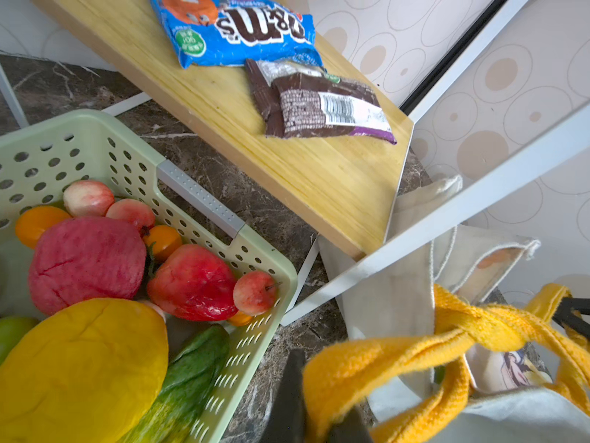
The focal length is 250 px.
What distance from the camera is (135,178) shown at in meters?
0.226

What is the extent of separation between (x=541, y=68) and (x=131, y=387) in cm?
74.0

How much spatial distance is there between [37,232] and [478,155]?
0.738 meters

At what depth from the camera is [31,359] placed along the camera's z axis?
122 millimetres

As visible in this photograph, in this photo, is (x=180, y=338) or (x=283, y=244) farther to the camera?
(x=283, y=244)

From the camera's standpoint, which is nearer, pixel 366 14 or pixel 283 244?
pixel 283 244

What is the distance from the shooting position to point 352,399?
0.066 m

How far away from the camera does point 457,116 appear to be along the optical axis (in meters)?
0.578

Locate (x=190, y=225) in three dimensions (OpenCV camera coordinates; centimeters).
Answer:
(-9.4, 0.3, 23.2)

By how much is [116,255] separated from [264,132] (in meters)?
0.129

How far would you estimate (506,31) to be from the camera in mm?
483

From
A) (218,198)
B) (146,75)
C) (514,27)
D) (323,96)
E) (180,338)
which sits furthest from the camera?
(514,27)

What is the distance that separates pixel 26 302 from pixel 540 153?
0.310 m

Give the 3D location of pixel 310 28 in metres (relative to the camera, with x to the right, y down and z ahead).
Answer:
(0.014, -0.151, 0.206)

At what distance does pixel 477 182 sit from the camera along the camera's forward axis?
0.090m

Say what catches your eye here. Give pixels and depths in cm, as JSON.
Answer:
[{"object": "food", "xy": [191, 283], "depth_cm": 20.3}]

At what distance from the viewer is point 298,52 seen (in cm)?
18.9

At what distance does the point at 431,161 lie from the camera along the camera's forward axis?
647 mm
